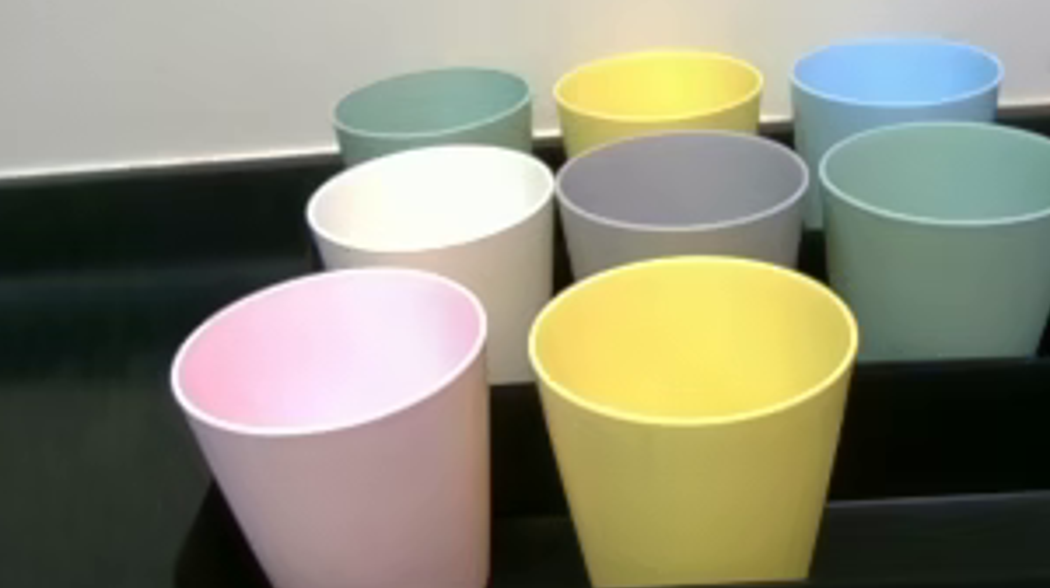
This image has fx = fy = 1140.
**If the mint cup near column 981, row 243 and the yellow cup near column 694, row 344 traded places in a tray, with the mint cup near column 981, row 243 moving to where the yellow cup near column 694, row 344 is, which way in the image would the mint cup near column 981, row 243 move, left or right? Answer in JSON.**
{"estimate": "left"}

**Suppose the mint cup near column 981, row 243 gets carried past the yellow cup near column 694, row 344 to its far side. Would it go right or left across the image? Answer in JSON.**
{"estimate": "left"}

